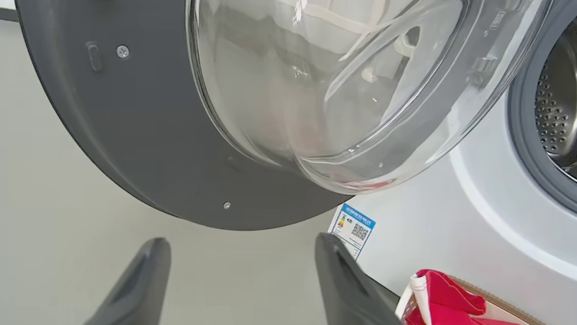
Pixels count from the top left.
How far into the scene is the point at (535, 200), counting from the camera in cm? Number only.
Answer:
50.9
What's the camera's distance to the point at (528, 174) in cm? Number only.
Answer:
50.3
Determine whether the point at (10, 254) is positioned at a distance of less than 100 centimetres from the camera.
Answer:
Yes
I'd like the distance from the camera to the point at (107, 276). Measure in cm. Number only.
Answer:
57.2
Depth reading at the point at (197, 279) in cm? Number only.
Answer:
61.0
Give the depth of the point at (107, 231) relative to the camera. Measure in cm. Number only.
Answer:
64.4
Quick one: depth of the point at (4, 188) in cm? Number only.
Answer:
66.0
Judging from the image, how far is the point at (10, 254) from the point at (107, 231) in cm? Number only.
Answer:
15.4
